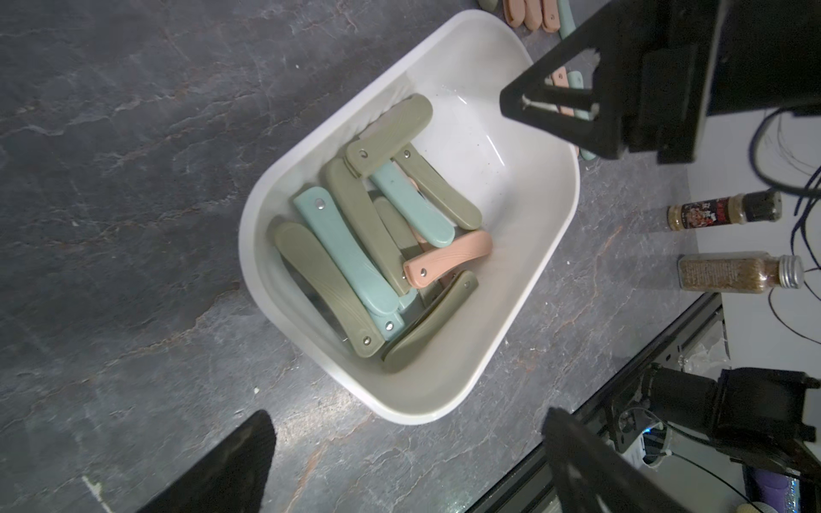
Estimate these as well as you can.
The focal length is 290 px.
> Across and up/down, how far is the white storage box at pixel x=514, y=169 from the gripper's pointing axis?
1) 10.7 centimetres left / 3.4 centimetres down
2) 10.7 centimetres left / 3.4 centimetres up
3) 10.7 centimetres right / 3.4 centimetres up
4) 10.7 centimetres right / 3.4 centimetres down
3) 10.7 centimetres right / 3.4 centimetres up
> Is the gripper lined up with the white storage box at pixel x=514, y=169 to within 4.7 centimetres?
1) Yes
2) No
2) No
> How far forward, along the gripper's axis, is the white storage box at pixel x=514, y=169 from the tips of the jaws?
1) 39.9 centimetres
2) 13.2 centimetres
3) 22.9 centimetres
3) 22.9 centimetres
